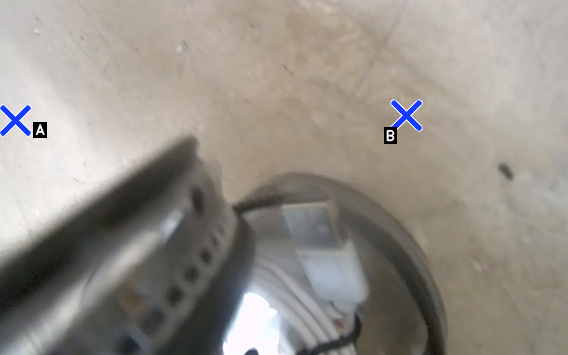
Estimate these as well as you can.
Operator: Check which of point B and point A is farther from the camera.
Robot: point A
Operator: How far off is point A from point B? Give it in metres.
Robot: about 0.187 m
